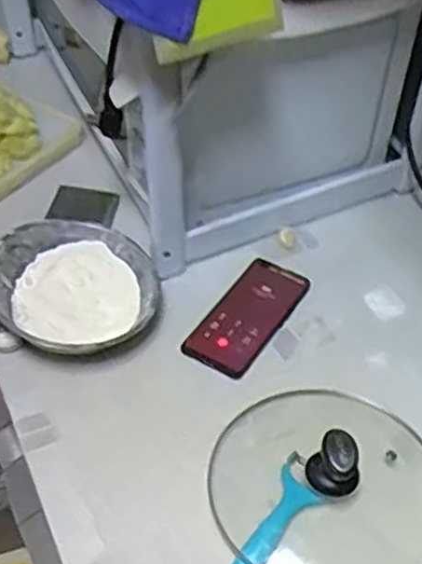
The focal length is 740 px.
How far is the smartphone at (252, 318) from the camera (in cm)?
82.9
